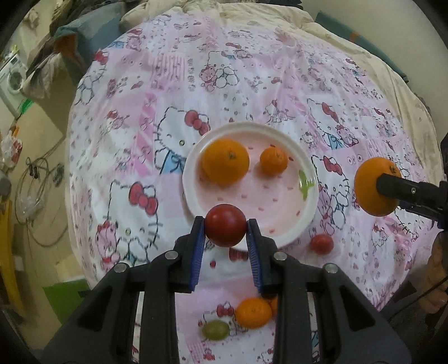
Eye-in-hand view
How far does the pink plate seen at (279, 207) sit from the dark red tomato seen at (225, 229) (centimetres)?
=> 16.2 cm
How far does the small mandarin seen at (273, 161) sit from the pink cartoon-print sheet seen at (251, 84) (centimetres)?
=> 22.4 cm
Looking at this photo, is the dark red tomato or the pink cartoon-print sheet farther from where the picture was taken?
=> the pink cartoon-print sheet
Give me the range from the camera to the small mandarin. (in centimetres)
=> 24.4 cm
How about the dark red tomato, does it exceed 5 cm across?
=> no
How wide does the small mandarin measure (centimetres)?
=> 4.4 cm
